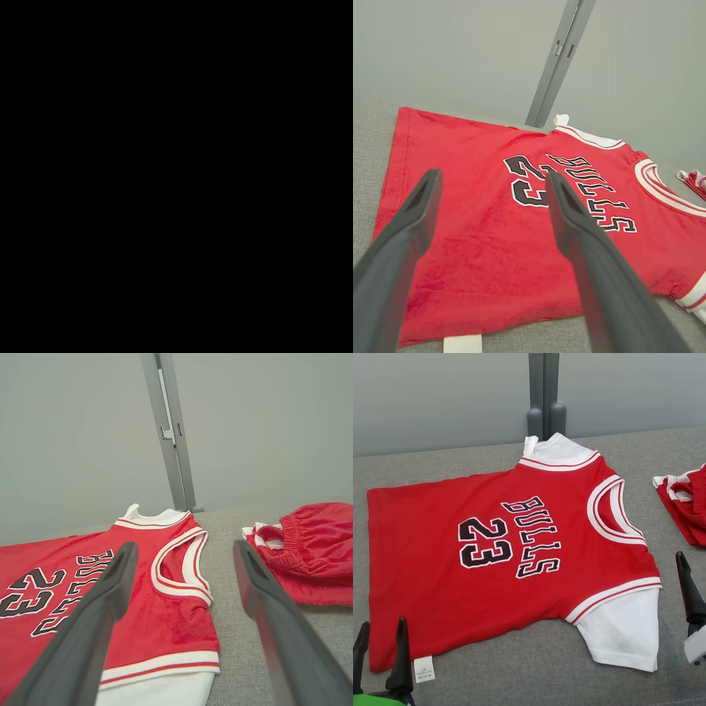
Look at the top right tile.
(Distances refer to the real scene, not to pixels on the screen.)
[INFO] point-to-point distance pixel (x=364, y=129)–pixel (x=370, y=338): 31.8 centimetres
[INFO] pixel (x=665, y=132) distance from lens: 95.9 centimetres
[INFO] viewer distance to pixel (x=457, y=300): 18.3 centimetres
[INFO] pixel (x=643, y=145) camera depth: 96.7 centimetres
[INFO] closer one (pixel (x=372, y=272), pixel (x=364, y=129)): Pixel (x=372, y=272)
[INFO] camera depth of pixel (x=370, y=338): 5.1 centimetres
